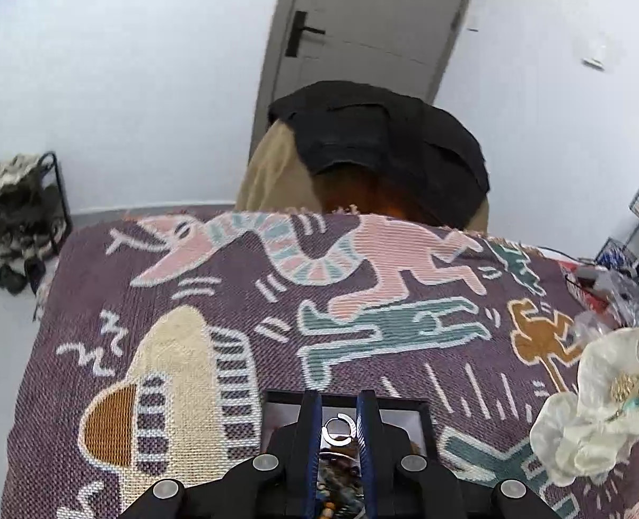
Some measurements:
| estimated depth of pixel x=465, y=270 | 0.427 m. |
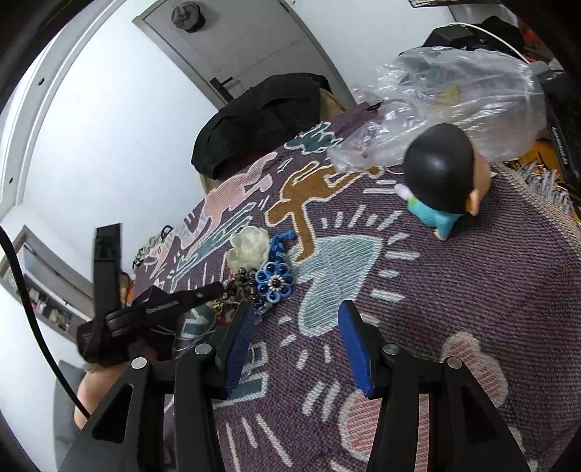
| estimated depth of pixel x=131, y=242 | 1.860 m. |
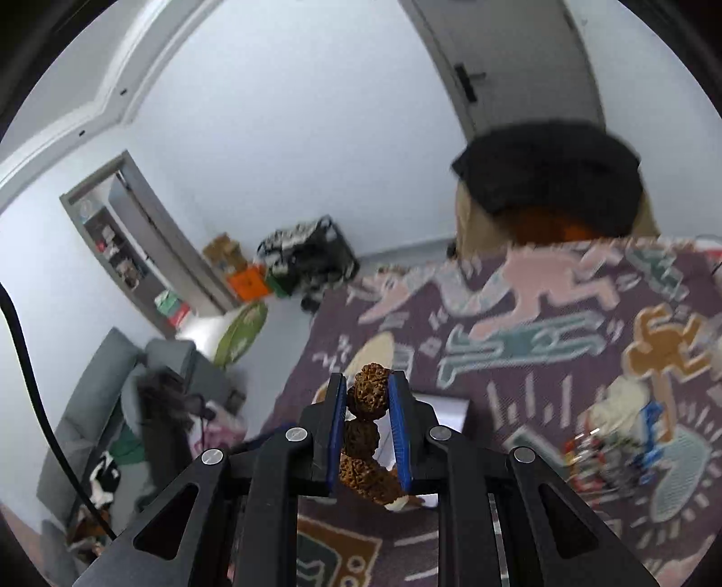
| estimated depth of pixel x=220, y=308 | 2.738 m. |
